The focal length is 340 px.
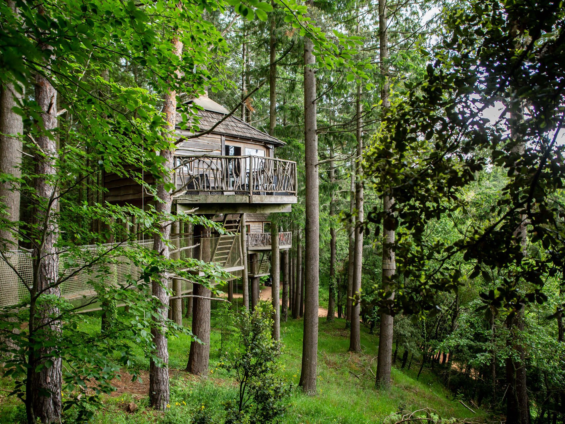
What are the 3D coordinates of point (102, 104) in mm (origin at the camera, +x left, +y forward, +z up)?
(1383, 2628, 828)

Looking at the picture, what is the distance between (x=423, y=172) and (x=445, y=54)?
921 mm

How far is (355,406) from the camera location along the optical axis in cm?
960

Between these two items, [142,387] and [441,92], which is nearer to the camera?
[441,92]

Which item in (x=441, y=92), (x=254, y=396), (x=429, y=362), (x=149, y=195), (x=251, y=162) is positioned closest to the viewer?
(x=441, y=92)

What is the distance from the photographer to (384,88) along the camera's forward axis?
11.0m

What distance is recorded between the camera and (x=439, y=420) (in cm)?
813

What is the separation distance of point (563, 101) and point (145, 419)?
757 centimetres

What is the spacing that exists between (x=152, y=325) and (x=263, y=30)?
12.5 metres

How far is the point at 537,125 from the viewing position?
201cm

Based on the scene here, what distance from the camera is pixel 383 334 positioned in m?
11.9

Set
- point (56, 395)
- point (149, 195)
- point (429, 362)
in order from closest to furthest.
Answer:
point (56, 395) → point (149, 195) → point (429, 362)

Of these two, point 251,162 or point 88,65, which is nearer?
point 88,65

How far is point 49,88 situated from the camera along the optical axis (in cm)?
466

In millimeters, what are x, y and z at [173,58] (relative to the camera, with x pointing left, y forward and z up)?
(1114, 3467, 1572)

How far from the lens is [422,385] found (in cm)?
1527

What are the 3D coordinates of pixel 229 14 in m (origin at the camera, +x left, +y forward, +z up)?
(2.98, 19.06, 11.13)

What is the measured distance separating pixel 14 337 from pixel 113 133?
2018 millimetres

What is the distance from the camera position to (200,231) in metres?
12.0

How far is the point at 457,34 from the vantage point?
246 centimetres

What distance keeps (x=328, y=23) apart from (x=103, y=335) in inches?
468

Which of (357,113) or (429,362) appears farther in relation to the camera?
(429,362)

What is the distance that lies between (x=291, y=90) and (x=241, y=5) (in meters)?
11.5
